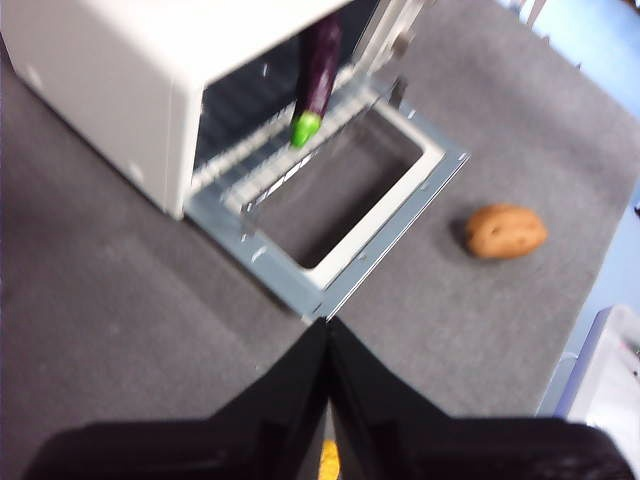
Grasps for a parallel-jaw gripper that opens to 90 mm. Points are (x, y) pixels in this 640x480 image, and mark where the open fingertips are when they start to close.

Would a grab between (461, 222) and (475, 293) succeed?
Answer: No

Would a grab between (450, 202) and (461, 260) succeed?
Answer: No

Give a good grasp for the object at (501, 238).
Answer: [[494, 202], [507, 271]]

